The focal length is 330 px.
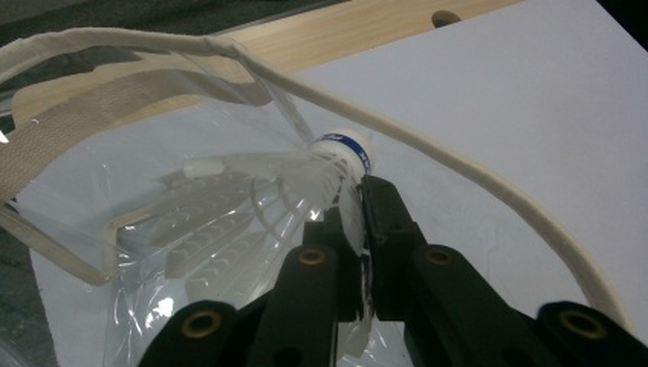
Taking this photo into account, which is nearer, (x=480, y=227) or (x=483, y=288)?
(x=483, y=288)

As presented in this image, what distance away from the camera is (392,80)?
403 millimetres

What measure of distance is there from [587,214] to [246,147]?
1.269ft

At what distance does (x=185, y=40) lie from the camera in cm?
15.4

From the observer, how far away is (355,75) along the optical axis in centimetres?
39.8

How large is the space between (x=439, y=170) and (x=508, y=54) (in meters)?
0.221

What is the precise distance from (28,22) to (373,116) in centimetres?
154.0

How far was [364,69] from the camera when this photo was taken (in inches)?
15.90

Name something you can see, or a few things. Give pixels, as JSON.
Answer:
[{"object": "shuttlecock", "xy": [336, 162]}]

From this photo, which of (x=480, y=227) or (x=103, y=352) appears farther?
(x=480, y=227)

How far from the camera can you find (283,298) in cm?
6.1

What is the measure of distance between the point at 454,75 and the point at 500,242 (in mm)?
214

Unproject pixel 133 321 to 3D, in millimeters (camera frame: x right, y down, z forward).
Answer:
(-160, 116, 276)

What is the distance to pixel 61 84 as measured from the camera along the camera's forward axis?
0.353 meters

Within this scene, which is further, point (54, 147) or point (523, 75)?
point (523, 75)

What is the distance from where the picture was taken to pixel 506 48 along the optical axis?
455 millimetres

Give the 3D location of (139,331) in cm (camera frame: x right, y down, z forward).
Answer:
(-15.4, 12.3, 27.4)

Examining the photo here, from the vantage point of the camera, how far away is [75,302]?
0.901 feet
